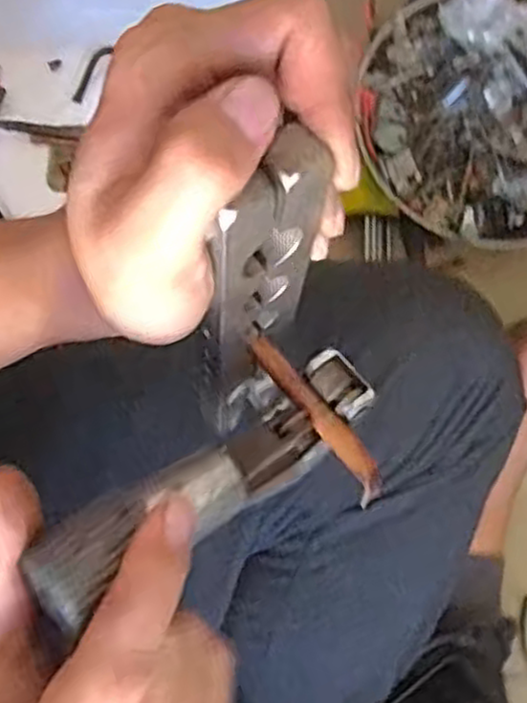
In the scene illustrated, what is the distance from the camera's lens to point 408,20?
59.1cm

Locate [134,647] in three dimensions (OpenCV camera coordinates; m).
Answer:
(-0.033, 0.075, 0.201)

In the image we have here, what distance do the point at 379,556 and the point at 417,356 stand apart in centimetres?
11.9

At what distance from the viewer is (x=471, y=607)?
19.79 inches

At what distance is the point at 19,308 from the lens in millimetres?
256

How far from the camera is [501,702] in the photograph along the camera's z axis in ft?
1.555

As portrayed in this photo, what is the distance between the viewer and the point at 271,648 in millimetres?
451

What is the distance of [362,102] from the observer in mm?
569

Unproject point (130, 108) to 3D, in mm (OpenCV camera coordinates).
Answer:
(-35, -64, 196)

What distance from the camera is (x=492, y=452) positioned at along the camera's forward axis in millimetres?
432

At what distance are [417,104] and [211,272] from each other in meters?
0.410

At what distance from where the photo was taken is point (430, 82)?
0.554m

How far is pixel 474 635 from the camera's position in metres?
0.496

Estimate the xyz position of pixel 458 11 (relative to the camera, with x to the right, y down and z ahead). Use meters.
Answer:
(0.128, -0.224, 0.479)
